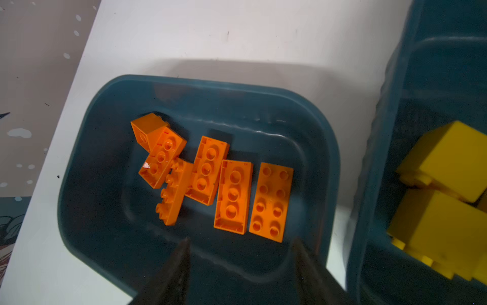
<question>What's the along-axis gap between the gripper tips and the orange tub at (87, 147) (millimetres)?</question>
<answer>I'd say 106 mm.</answer>
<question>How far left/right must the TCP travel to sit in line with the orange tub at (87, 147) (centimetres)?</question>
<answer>For the orange tub at (87, 147): 16.6 cm left.</answer>
